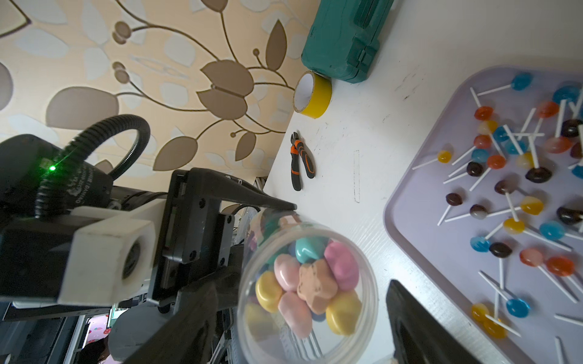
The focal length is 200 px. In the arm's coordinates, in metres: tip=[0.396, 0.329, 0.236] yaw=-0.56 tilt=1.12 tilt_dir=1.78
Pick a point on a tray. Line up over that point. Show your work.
Tray: pixel (436, 247)
Where the gripper would land: (469, 260)
Offset right in the image ≈ -0.031 m
Offset up in the image ≈ 0.010 m
Image right, in the arm's axes = (cos(yaw), sin(yaw)) = (cos(-0.56), sin(-0.56)) = (0.847, -0.531)
Image up, in the arm's axes = (-sin(yaw), cos(yaw)) = (0.531, 0.847)
Move = offset right × image right + offset up × image up = -0.031 × (0.847, -0.531) + 0.010 × (0.531, 0.847) = (-0.021, 0.025) m
New position = tip + move = (0.396, 0.329) + (-0.021, 0.025) = (0.375, 0.354) m
Distance to move = √((-0.021)² + 0.025²) = 0.033 m
Lined up to begin with (within 0.02 m)? 0.033 ≥ 0.02, so no
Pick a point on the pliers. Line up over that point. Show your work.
Pliers: pixel (298, 150)
Where the gripper would land: (469, 260)
Offset right in the image ≈ -0.309 m
Offset up in the image ≈ 0.211 m
Image right, in the arm's axes = (cos(yaw), sin(yaw)) = (cos(-0.56), sin(-0.56)) = (0.847, -0.531)
Image up, in the arm's axes = (-sin(yaw), cos(yaw)) = (0.531, 0.847)
Move = offset right × image right + offset up × image up = -0.309 × (0.847, -0.531) + 0.211 × (0.531, 0.847) = (-0.150, 0.343) m
New position = tip + move = (0.396, 0.329) + (-0.150, 0.343) = (0.246, 0.672) m
Distance to move = √((-0.150)² + 0.343²) = 0.374 m
Lined up to begin with (within 0.02 m)? 0.374 ≥ 0.02, so no
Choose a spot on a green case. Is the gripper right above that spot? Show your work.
Green case: pixel (341, 47)
Where the gripper would land: (469, 260)
Offset right in the image ≈ -0.115 m
Offset up in the image ≈ 0.320 m
Image right, in the arm's axes = (cos(yaw), sin(yaw)) = (cos(-0.56), sin(-0.56)) = (0.847, -0.531)
Image up, in the arm's axes = (-sin(yaw), cos(yaw)) = (0.531, 0.847)
Move = offset right × image right + offset up × image up = -0.115 × (0.847, -0.531) + 0.320 × (0.531, 0.847) = (0.073, 0.332) m
New position = tip + move = (0.396, 0.329) + (0.073, 0.332) = (0.469, 0.661) m
Distance to move = √(0.073² + 0.332²) = 0.340 m
Lined up (within 0.02 m)? 0.340 ≥ 0.02, so no
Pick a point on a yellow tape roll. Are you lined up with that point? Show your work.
Yellow tape roll: pixel (312, 94)
Where the gripper would land: (469, 260)
Offset right in the image ≈ -0.210 m
Offset up in the image ≈ 0.292 m
Image right, in the arm's axes = (cos(yaw), sin(yaw)) = (cos(-0.56), sin(-0.56)) = (0.847, -0.531)
Image up, in the arm's axes = (-sin(yaw), cos(yaw)) = (0.531, 0.847)
Move = offset right × image right + offset up × image up = -0.210 × (0.847, -0.531) + 0.292 × (0.531, 0.847) = (-0.023, 0.359) m
New position = tip + move = (0.396, 0.329) + (-0.023, 0.359) = (0.373, 0.688) m
Distance to move = √((-0.023)² + 0.359²) = 0.360 m
Lined up (within 0.02 m)? 0.360 ≥ 0.02, so no
